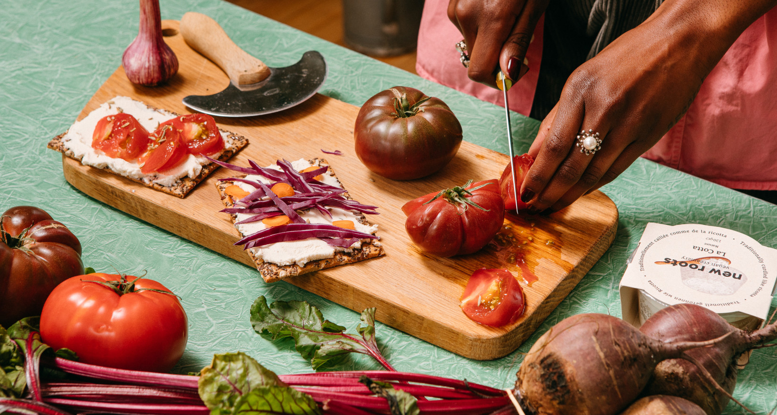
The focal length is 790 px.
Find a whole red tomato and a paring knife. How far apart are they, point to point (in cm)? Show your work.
Whole red tomato: pixel (117, 322), depth ≈ 39.8 cm
Paring knife: pixel (504, 88), depth ≈ 54.0 cm
Gap across the image ≈ 25.9 cm
Depth gap = 54.0 - 39.8 = 14.2 cm
Distance = √(gap across the image² + depth gap²) = √(25.9² + 14.2²) = 29.5 cm
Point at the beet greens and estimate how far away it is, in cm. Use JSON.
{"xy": [315, 331], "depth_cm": 44.5}
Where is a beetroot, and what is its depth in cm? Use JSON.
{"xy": [705, 356], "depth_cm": 38.3}
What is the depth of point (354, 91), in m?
0.68
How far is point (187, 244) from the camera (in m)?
0.53
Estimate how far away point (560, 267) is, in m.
0.49
